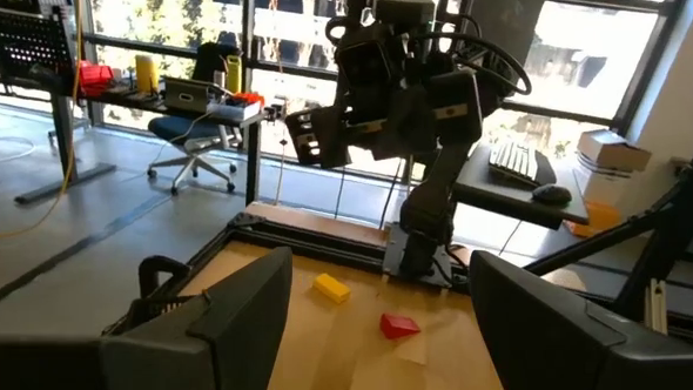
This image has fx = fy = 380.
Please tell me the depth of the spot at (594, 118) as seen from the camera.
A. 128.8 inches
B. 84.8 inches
A
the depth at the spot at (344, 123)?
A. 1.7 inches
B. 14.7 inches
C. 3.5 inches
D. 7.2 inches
B
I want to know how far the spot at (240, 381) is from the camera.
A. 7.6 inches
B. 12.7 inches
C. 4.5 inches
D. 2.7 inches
D
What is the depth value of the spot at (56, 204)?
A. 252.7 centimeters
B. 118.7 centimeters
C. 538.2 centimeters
A
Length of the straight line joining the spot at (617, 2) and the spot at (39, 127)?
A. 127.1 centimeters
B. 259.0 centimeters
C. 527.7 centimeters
C
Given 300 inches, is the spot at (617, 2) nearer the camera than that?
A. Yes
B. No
A
